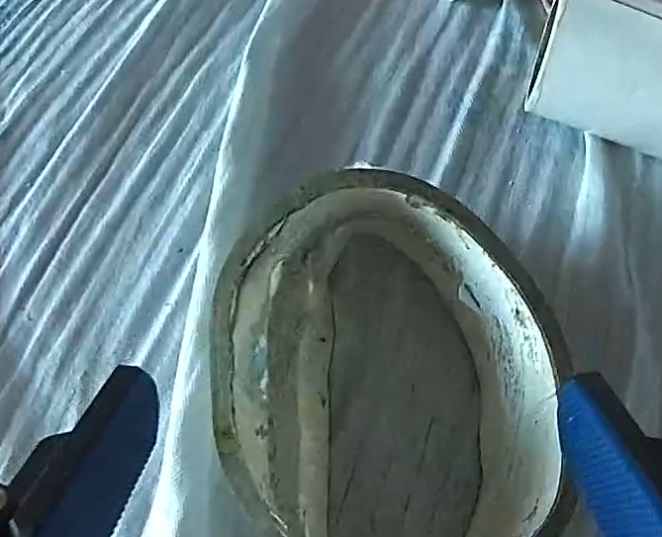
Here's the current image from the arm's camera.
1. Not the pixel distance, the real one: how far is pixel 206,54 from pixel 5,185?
0.09 meters.
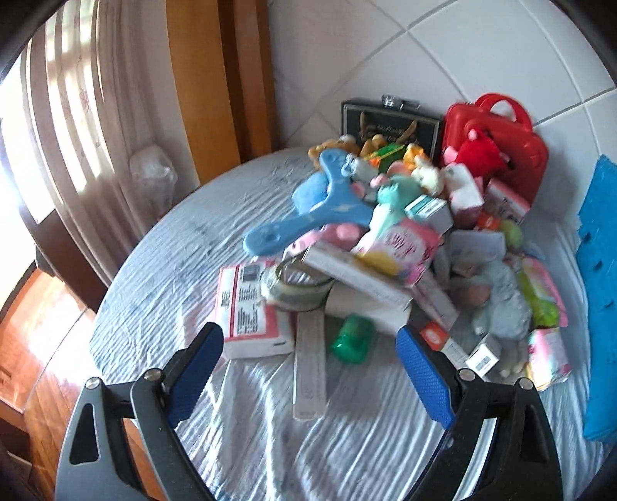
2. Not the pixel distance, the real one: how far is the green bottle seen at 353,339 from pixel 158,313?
0.29 meters.
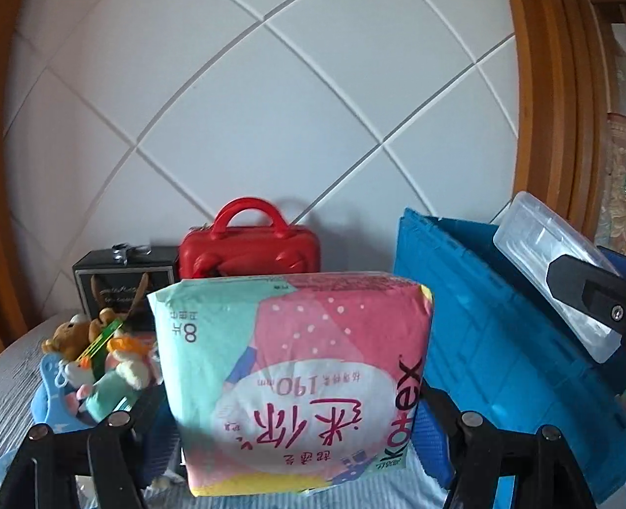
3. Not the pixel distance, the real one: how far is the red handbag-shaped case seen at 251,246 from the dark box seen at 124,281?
0.31 meters.
